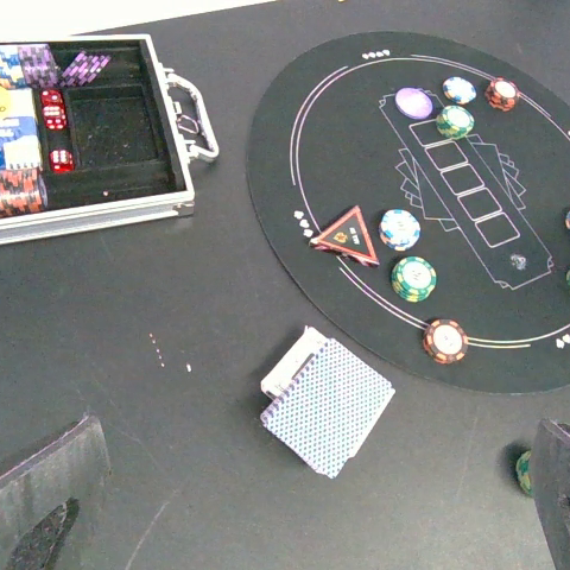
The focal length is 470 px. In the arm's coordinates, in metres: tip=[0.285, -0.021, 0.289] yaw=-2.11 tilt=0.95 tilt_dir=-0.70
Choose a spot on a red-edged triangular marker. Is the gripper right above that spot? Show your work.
Red-edged triangular marker: pixel (347, 236)
Spot straight below the gripper: (239, 509)
Gap right in the image ≈ 0.082 m
Gap up in the image ≈ 0.239 m
Image right, in the arm's axes = (cos(yaw), sin(yaw)) = (cos(-2.11), sin(-2.11)) = (-0.513, -0.858)
Image up, in the arm's axes = (-sin(yaw), cos(yaw)) = (0.858, -0.513)
Move = gap right · image right + gap up · image up = 0.082 · (-0.513, -0.858) + 0.239 · (0.858, -0.513) = (0.163, -0.193) m
Target = tip + move = (0.285, -0.021) + (0.163, -0.193) = (0.448, -0.214) m
Length of the move = √(0.163² + (-0.193)²) = 0.253 m
Lined up (within 0.02 m)? 0.253 ≥ 0.02, so no
